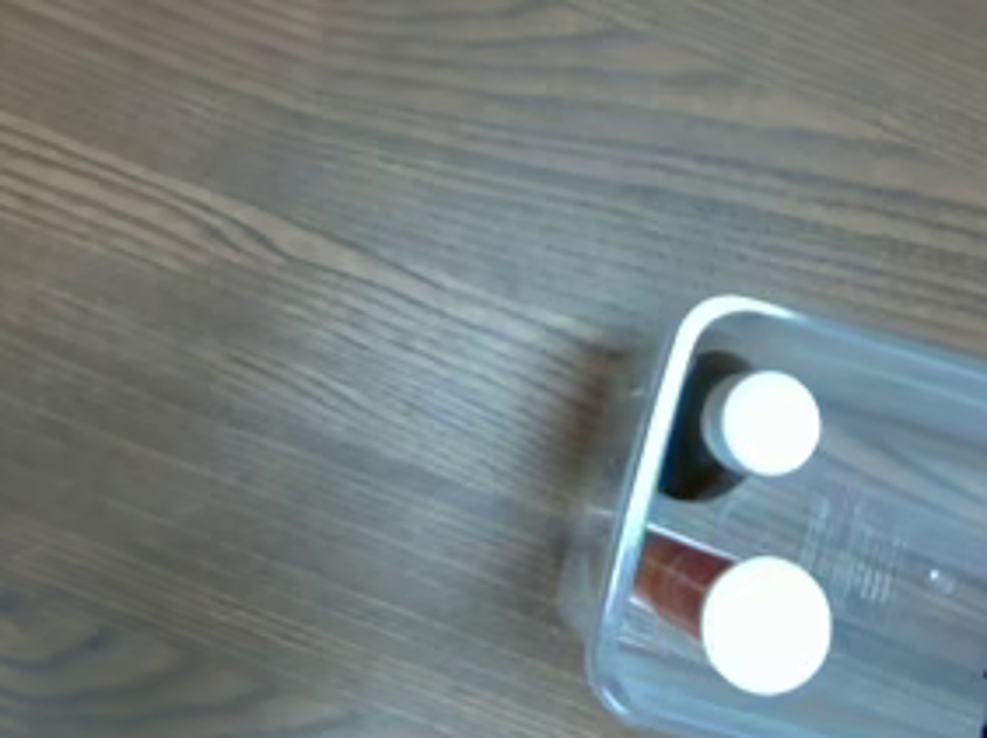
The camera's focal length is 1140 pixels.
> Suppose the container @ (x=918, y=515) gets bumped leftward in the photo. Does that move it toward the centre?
Yes
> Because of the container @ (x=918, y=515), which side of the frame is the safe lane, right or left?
Left
